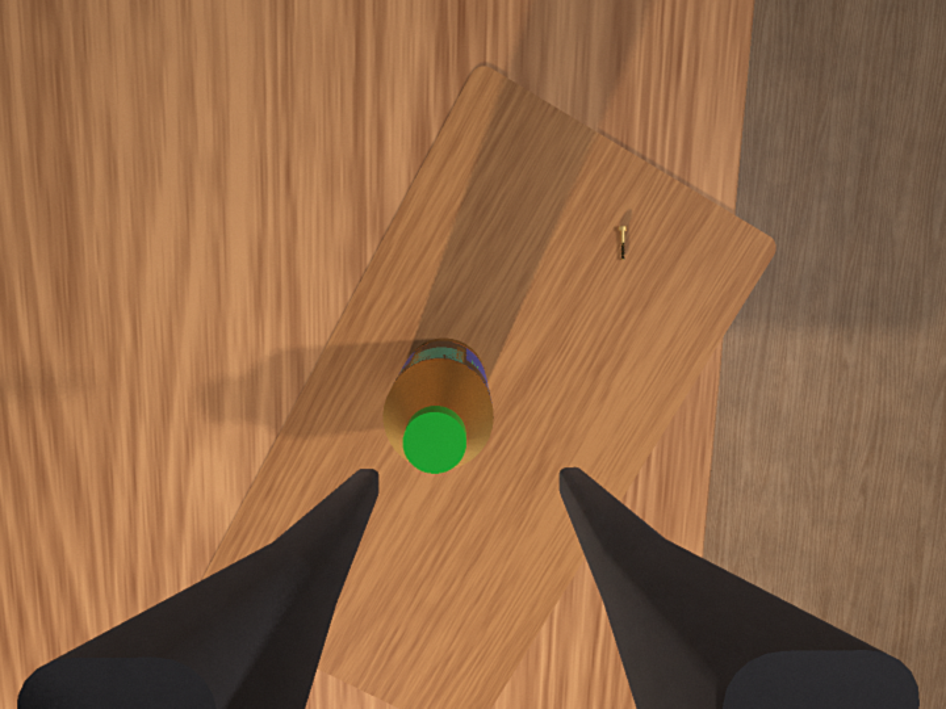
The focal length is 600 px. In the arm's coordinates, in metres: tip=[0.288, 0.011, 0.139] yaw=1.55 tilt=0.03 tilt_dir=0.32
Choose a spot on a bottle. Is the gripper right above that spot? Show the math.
Bottle: pixel (439, 407)
Going straight down, the gripper lands at: (465, 380)
Gap right in the picture ≈ -0.013 m
Gap up in the picture ≈ -0.007 m
Picture right, in the arm's axes = (cos(yaw), sin(yaw)) = (cos(1.55), sin(1.55)) = (0.021, 1.000)
Picture up, in the arm's axes = (-sin(yaw), cos(yaw)) = (-1.000, 0.021)
Move = gap right × picture right + gap up × picture up = -0.013 × (0.021, 1.000) + (-0.007) × (-1.000, 0.021) = (0.007, -0.013) m
Target = tip + move = (0.288, 0.011) + (0.007, -0.013) = (0.295, -0.002) m
Length of the move = √(0.007² + (-0.013)²) = 0.015 m
Lined up (within 0.02 m)? 0.015 < 0.02, so yes
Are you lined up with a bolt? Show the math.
Bolt: pixel (622, 239)
Going straight down, the gripper lands at: (465, 380)
Gap right in the picture ≈ 0.110 m
Gap up in the picture ≈ 0.078 m
Picture right, in the arm's axes = (cos(yaw), sin(yaw)) = (cos(1.55), sin(1.55)) = (0.021, 1.000)
Picture up, in the arm's axes = (-sin(yaw), cos(yaw)) = (-1.000, 0.021)
Move = gap right × picture right + gap up × picture up = 0.110 × (0.021, 1.000) + 0.078 × (-1.000, 0.021) = (-0.076, 0.112) m
Target = tip + move = (0.288, 0.011) + (-0.076, 0.112) = (0.212, 0.123) m
Length of the move = √((-0.076)² + 0.112²) = 0.135 m
Lined up (within 0.02 m)? 0.135 ≥ 0.02, so no
